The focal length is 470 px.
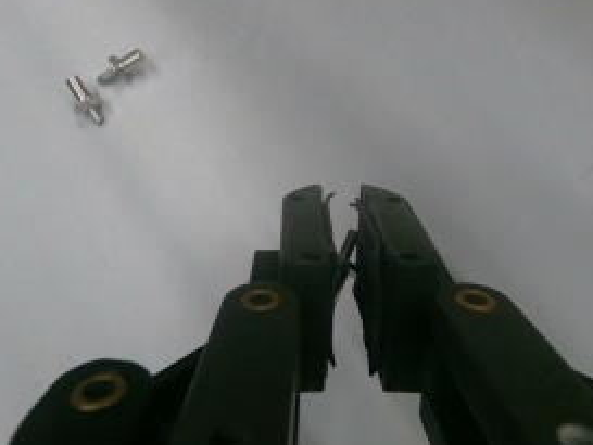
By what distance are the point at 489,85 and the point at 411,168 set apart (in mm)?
42

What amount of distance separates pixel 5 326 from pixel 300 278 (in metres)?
0.105

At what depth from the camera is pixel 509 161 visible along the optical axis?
147 millimetres

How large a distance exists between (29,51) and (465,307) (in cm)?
17.9

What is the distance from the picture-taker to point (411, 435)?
120 mm

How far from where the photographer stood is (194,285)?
5.43 inches

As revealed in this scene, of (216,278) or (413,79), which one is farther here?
(413,79)

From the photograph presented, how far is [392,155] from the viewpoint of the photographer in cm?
15.0

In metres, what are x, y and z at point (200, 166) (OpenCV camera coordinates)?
(-0.031, -0.018, 0.153)

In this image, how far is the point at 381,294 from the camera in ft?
0.262

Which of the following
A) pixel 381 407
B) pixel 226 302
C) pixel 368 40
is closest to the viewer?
pixel 226 302

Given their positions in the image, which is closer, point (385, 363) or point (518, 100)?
point (385, 363)

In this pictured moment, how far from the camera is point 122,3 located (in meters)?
0.181

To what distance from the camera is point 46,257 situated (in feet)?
0.470

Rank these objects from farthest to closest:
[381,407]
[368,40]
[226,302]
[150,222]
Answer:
[368,40] > [150,222] > [381,407] > [226,302]

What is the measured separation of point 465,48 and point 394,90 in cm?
3.1

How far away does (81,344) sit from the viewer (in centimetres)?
13.3

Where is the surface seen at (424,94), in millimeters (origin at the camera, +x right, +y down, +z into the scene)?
(43, -43, 158)

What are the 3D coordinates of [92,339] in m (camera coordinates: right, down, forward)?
(-0.057, 0.033, 0.133)

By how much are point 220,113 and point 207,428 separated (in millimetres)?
125

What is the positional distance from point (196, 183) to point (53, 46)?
0.083 metres

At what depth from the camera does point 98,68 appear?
0.557 feet
